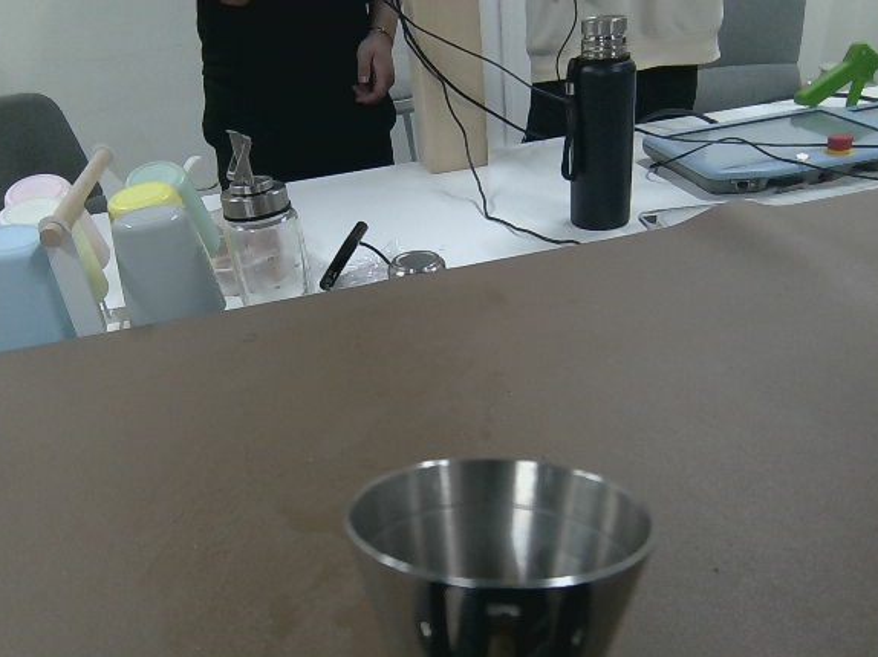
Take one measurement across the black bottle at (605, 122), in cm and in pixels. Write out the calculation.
Actual span: about 7.2 cm
Edges: (568, 121), (633, 123)
Apparent span = sqrt((633 - 568)^2 + (123 - 121)^2) = 65 px
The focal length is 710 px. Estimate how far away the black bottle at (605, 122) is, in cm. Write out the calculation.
Depth = focal length * actual span / apparent span = 710 * 7.2 / 65 = 78.6 cm
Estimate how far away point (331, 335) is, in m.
0.461
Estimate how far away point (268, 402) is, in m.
0.399
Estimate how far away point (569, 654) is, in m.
0.168
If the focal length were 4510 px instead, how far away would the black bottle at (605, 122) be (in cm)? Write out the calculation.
Depth = focal length * actual span / apparent span = 4510 * 7.2 / 65 = 499.6 cm
